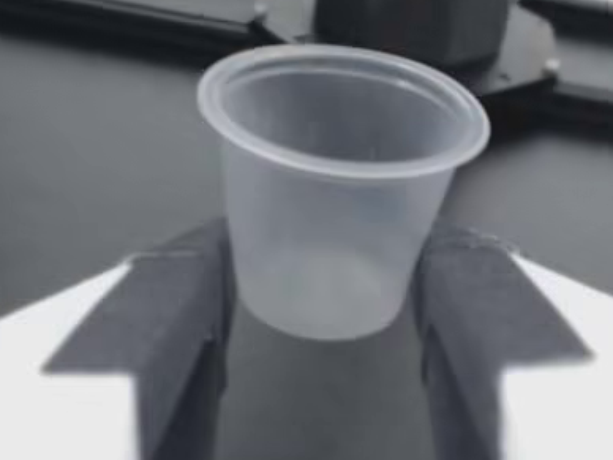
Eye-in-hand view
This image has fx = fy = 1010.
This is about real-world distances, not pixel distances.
As the crow flies, the spot at pixel column 65, row 135 to the spot at pixel column 101, row 89 is 6 cm.
The photo places the spot at pixel column 56, row 30 at a depth of 64 cm.
The range from the camera to the spot at pixel column 35, row 33 is 63 cm.
The camera sees the spot at pixel column 451, row 2 at a depth of 59 cm.
Out of the spot at pixel column 101, row 89 and the spot at pixel column 359, row 373, the one further from the camera is the spot at pixel column 101, row 89.
Depth comparison of the spot at pixel column 310, row 362 and the spot at pixel column 65, row 135: the farther is the spot at pixel column 65, row 135.
